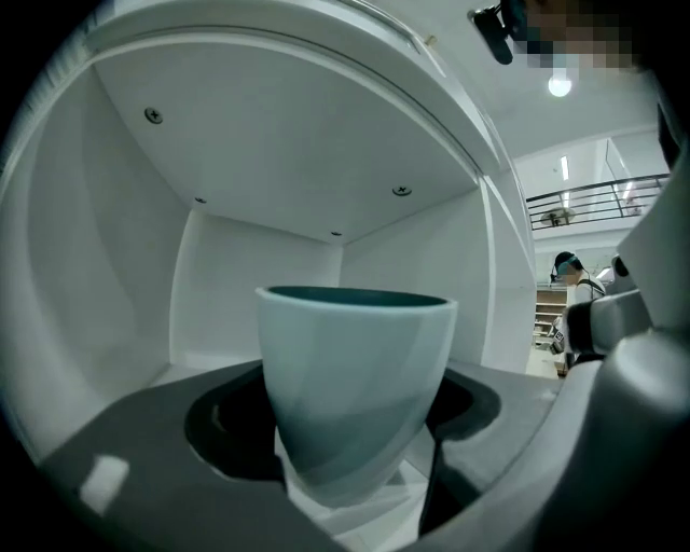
How far off is the surface at (284,208) from whoever took this picture? Tell me briefly. Answer: It's 16.7 centimetres away.
Camera distance of the surface at (331,155)? Tell me briefly. Answer: The depth is 8.8 centimetres.
please estimate depth for the surface at (390,166)
Tell me briefly. Answer: 9.1 centimetres from the camera.
Check whether the distance from the camera to the surface at (380,165) exceeds 20 centimetres. (Y/N) Answer: N
What distance separates the surface at (377,165) from the camera? Tell me briefly. Answer: Roughly 9.2 centimetres.
How far does the camera sit from the surface at (366,177)? Tell me briefly. Answer: About 10.5 centimetres from the camera.
Tell me how far into the scene the surface at (228,341) sits, measured from the camera. Tell me briefly. Answer: Around 20.8 centimetres.
